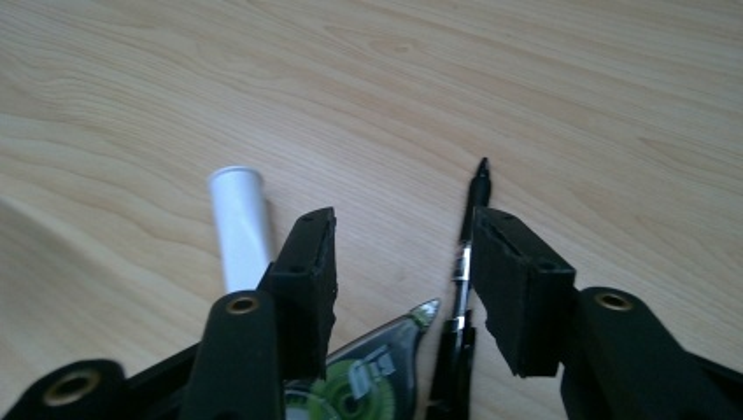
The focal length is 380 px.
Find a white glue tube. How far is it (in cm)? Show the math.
Position in the image: (235, 181)
Edge pixels: (218, 231), (268, 224)
Size in the image = sqrt((268 - 218)**2 + (231 - 224)**2) = 50 px
Real size ~ 2.2 cm
Distance from the camera = focal length * real size / size in the image = 380 * 2.2 / 50 = 16.7 cm
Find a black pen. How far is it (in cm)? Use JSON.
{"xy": [447, 399], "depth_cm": 14.5}
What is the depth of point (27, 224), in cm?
19.6
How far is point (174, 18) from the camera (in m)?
0.291
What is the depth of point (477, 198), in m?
0.189
